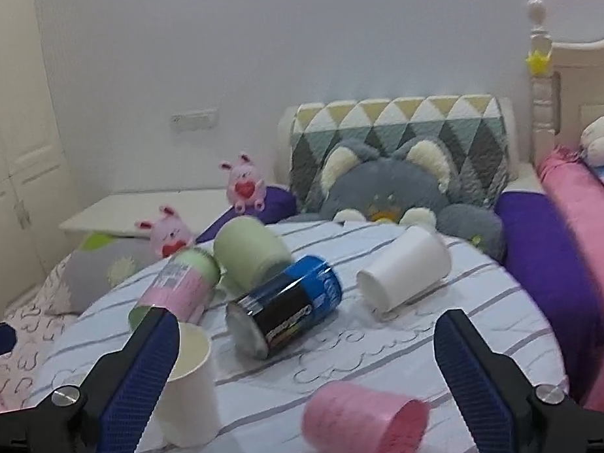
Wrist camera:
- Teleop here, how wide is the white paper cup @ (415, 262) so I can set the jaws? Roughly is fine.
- About 6 centimeters across.
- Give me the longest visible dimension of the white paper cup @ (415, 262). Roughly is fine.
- Around 10 centimeters, longest side.
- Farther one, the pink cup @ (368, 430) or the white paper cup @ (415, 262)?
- The white paper cup sits farther back.
